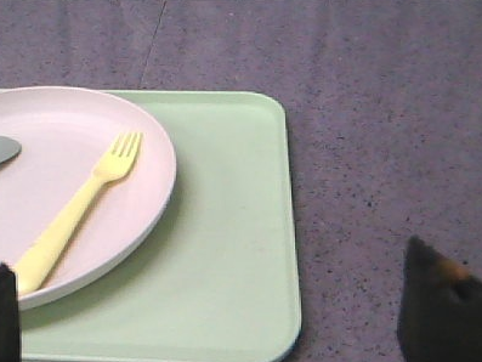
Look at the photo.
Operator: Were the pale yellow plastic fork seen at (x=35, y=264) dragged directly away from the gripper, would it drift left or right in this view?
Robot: left
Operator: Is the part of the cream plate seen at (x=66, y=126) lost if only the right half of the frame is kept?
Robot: yes
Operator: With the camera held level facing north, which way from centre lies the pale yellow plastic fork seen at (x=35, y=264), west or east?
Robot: west
